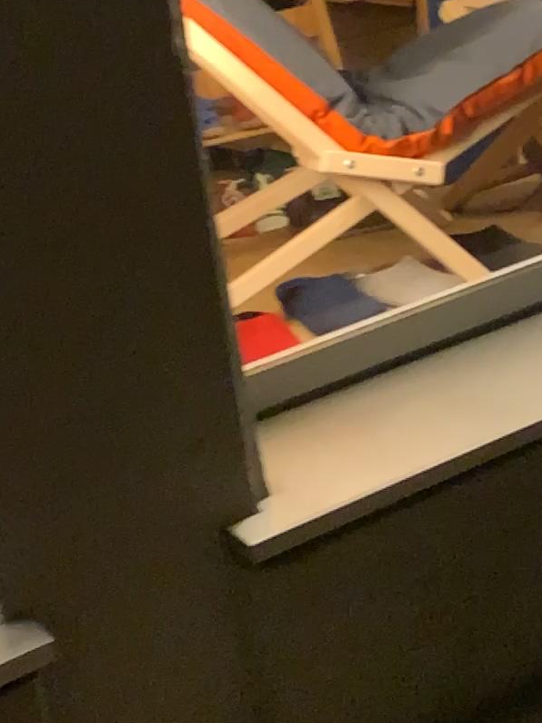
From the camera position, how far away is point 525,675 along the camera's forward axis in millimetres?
2087

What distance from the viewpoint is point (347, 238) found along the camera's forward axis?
2.43 m

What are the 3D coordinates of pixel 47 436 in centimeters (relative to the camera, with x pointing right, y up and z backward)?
(-25, -8, -163)

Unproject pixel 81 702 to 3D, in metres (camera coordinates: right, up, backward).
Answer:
(-0.23, -0.41, -1.76)

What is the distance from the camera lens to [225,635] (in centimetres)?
184

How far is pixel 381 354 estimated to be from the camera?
2.11 metres

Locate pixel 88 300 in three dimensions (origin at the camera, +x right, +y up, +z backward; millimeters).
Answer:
(-202, 68, -1612)

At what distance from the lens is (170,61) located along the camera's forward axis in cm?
159

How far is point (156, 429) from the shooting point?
1.71 metres

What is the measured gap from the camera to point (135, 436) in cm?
170

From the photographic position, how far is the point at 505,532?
1995mm

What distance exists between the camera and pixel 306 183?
234 centimetres
